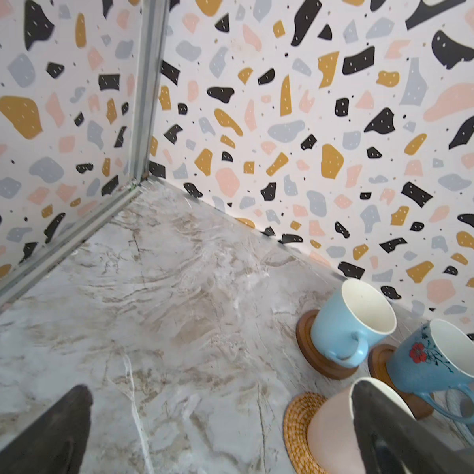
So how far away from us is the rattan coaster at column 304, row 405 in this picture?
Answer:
approx. 355 mm
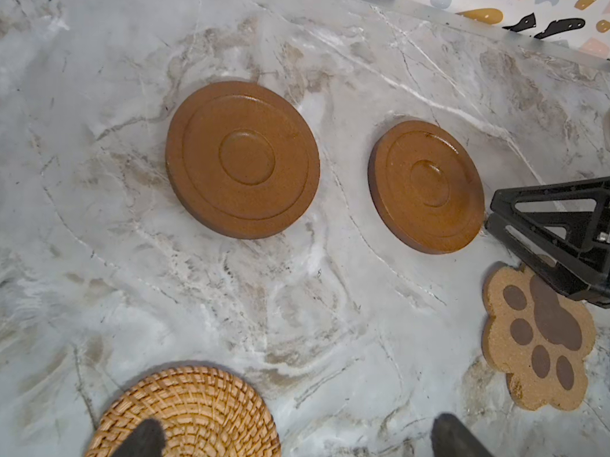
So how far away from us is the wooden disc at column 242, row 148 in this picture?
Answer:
approx. 274 mm
